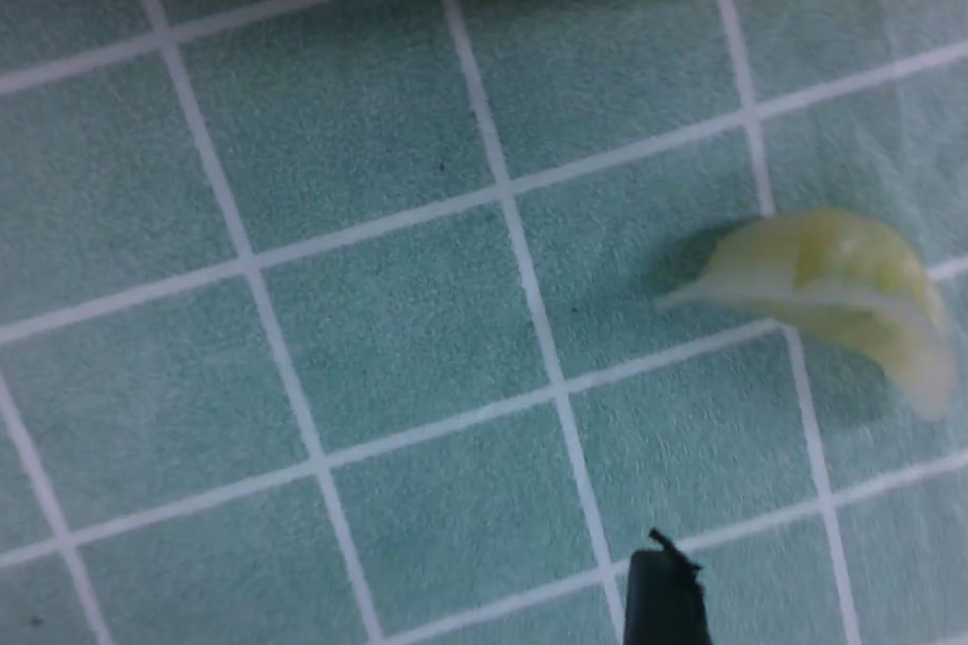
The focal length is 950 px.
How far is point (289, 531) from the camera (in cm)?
18.3
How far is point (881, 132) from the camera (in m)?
0.188
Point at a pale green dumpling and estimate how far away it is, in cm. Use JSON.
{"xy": [815, 267], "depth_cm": 17.7}
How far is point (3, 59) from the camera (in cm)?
15.8
